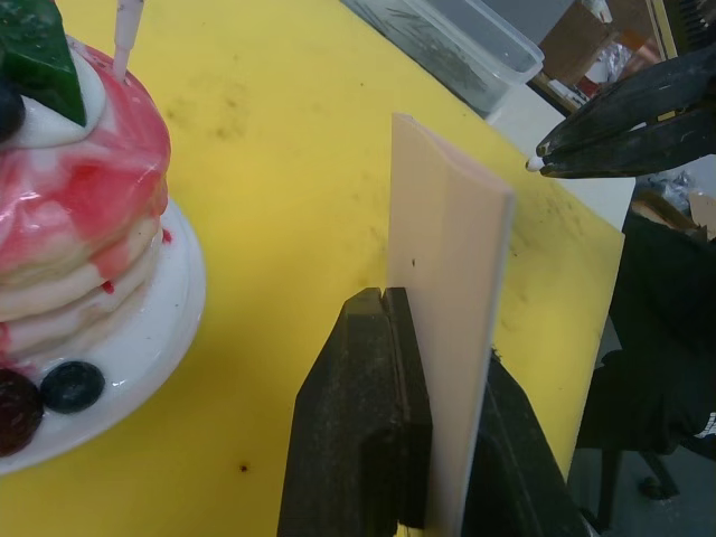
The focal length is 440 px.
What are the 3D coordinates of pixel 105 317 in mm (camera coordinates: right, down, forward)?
(-75, 14, 129)

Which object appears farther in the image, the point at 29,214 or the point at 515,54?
the point at 515,54

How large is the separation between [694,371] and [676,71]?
35.14 inches

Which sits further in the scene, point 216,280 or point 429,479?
point 216,280

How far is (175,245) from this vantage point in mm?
160

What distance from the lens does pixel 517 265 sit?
27.8cm

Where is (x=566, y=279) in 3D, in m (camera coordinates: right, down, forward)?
(0.140, 0.007, 0.296)

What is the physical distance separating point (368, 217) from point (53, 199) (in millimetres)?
165

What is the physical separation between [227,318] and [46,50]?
103 mm

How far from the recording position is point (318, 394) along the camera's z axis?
0.212 feet

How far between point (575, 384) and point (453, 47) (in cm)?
30.5

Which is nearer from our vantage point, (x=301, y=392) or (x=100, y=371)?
(x=301, y=392)

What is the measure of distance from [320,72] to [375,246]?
0.526 feet

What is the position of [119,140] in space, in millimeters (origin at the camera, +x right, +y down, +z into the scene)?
(-59, -32, 108)

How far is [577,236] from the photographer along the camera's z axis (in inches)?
13.47

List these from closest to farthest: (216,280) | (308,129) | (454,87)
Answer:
(216,280)
(308,129)
(454,87)

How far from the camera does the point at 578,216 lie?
0.364 metres

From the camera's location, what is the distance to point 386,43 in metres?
0.403

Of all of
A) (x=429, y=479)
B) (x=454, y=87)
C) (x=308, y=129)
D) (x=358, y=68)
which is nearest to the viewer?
(x=429, y=479)

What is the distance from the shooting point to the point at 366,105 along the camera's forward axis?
317 mm

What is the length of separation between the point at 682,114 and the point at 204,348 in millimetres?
177

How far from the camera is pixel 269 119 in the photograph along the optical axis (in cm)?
25.4

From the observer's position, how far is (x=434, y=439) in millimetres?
61
